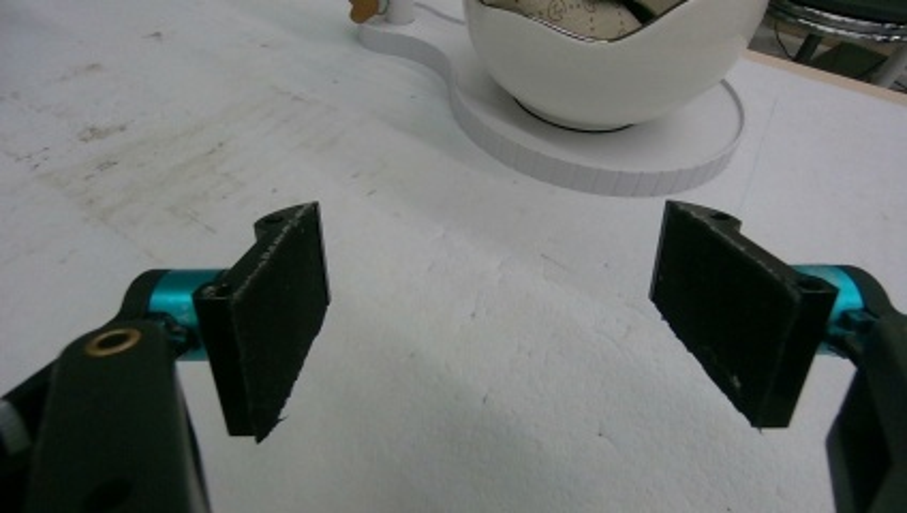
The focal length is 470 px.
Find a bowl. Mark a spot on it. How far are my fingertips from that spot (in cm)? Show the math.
Where the fingertips would meet: pixel (489, 283), depth: about 11.2 cm
Bowl: pixel (595, 84), depth: about 19.6 cm
Forward = object depth - fingertip depth = 19.6 - 11.2 = 8.4 cm
Right of the fingertips: about 5.2 cm
Down from the fingertips: about -7.9 cm
Distance = sqrt(forward^2 + right^2 + down^2) = sqrt(8.4^2 + 5.2^2 + (-7.9)^2) = 12.6 cm
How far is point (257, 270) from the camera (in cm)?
8.2
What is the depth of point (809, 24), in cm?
85.0
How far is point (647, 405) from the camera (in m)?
0.154
